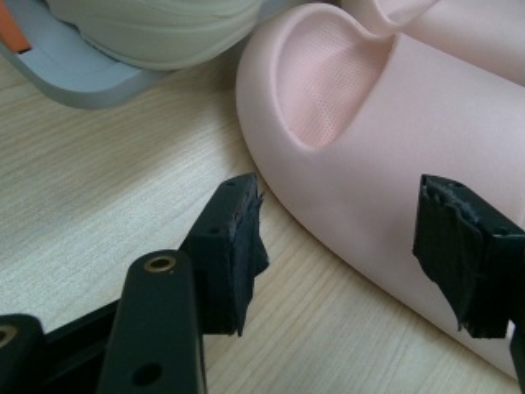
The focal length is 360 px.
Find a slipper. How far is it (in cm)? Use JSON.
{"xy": [369, 112], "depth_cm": 14.3}
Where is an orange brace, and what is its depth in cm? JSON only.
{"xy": [10, 32], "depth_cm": 13.6}
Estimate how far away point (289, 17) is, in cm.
16.3
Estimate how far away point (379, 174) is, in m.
0.14
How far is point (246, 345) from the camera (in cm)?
14.5
